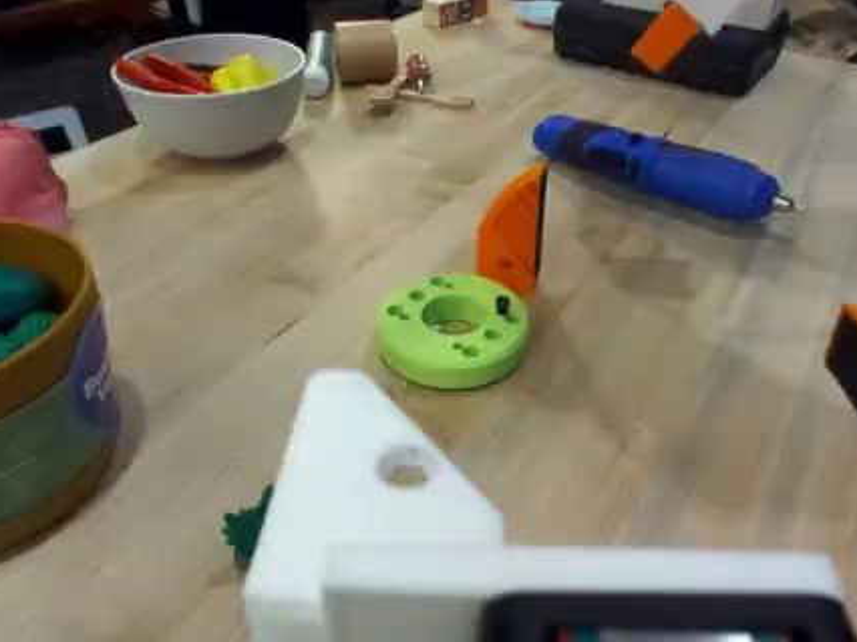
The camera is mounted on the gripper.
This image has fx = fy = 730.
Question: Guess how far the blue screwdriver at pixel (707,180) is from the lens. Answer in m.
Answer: Estimated at 0.54 m.

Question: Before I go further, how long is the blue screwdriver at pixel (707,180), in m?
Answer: Approximately 0.21 m.

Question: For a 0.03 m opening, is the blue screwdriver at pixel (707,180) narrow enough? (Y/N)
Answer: N

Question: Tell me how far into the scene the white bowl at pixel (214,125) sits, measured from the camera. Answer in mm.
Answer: Maybe 564 mm.

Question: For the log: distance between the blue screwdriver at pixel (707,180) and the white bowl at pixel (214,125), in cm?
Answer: Straight line: 38 cm.

